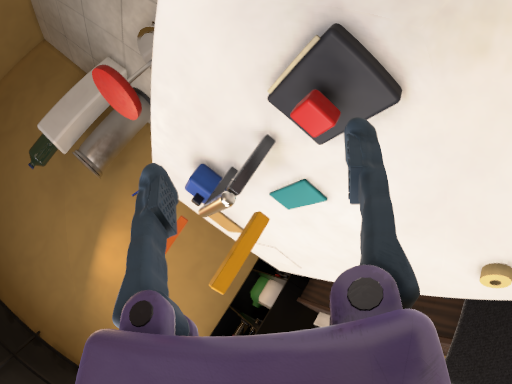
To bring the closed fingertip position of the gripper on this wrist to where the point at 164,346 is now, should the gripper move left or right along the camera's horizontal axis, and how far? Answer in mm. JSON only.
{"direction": "left", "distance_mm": 18}

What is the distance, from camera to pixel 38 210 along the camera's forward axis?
1940mm

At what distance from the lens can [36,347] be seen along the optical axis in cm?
146.7

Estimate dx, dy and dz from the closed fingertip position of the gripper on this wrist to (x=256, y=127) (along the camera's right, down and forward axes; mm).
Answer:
(2, -81, 230)

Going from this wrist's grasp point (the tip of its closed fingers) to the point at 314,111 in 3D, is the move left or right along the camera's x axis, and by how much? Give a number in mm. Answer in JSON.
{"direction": "right", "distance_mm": 52}

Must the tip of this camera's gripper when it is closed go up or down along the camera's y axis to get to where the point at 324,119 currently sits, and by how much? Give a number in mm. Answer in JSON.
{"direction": "up", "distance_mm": 45}

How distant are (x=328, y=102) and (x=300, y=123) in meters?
0.034

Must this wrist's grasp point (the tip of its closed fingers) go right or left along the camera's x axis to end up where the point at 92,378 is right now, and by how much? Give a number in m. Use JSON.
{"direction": "left", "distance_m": 0.037}

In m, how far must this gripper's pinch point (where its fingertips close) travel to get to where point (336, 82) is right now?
0.131

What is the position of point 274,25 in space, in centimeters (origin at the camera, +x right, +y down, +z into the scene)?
(1.8, -16.4, 20.1)

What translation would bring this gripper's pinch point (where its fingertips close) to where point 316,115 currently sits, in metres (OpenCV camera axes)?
(0.055, -0.049, 0.068)

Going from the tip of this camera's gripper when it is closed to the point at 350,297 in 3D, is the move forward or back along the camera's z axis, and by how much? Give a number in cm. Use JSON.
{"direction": "back", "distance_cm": 8.2}

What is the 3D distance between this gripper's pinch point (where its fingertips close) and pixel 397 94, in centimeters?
14.9

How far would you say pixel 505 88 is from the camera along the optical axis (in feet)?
0.361

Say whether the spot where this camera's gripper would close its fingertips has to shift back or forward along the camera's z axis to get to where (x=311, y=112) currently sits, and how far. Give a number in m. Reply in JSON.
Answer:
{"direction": "forward", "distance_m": 0.069}

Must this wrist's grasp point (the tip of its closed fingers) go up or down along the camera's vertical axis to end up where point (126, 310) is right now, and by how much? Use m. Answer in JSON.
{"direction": "down", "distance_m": 0.056}

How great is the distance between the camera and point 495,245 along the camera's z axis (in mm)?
239

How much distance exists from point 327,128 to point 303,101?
33mm

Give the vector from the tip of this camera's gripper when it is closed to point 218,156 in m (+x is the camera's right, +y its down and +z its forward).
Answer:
(-0.081, -0.059, 0.390)

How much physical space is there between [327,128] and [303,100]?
0.034 meters
